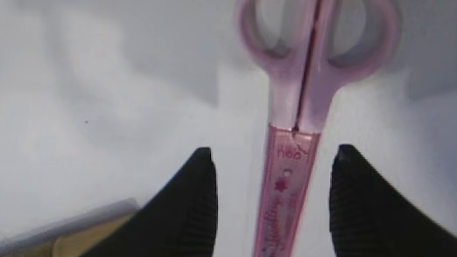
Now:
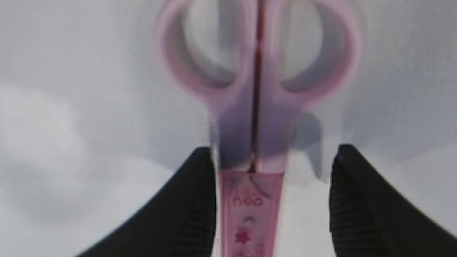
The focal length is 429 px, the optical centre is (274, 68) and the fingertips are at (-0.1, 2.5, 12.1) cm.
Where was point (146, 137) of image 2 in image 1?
[215, 88]
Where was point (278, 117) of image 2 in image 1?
[322, 88]
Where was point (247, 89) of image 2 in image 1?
[300, 61]
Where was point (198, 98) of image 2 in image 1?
[261, 65]
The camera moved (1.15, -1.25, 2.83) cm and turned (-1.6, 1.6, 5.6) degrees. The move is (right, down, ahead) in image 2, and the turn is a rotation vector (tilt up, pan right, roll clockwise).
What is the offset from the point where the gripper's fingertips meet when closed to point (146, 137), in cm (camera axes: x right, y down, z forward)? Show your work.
In image 1: (215, 88)
Lens distortion: small
With the camera's turn undone = (215, 88) rotated by (1.6, -1.6, -5.6) degrees = (204, 82)
Shift in x = 204 - 146 = 58 px
Pixels from centre = 204 - 274 = -70 px
Depth = (focal length × move right - pixels from centre × move ahead) / shift = (429 × 1.15 - (-70) × 2.83) / 58 = (493.35 - (-198.1)) / 58 = 691.45 / 58 = 11.9 cm
Right of the camera = (x - centre x) × depth / focal length = (146 - 274) × 11.9 / 429 = -3.6 cm
Down from the camera = (y - centre y) × depth / focal length = (137 - 68) × 11.9 / 429 = 1.9 cm
Offset = (right, down, depth) - fingertips = (-3.6, 1.9, 11.9) - (-0.1, 2.5, 12.1) = (-3.5, -0.6, -0.2) cm
Would closing now pinch that exact spot? maybe
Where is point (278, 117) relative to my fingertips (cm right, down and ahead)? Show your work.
In image 1: (322, 88)
Lens distortion: small
With the camera's turn undone = (322, 88) rotated by (1.6, -1.6, -5.6) degrees = (311, 72)
Shift in y = 72 - 117 = -45 px
Pixels from centre = 72 - 68 = 4 px
Depth = (focal length × move down - pixels from centre × move ahead) / shift = (429 × (-1.25) - 4 × 2.83) / (-45) = (-536.25 - 11.32) / (-45) = -547.57 / (-45) = 12.2 cm
Right of the camera = (x - centre x) × depth / focal length = (278 - 274) × 12.2 / 429 = 0.1 cm
Down from the camera = (y - centre y) × depth / focal length = (117 - 68) × 12.2 / 429 = 1.4 cm
Offset = (right, down, depth) - fingertips = (0.1, 1.4, 12.2) - (-0.1, 2.5, 12.1) = (0.2, -1.1, 0.1) cm
Would closing now pinch that exact spot? maybe
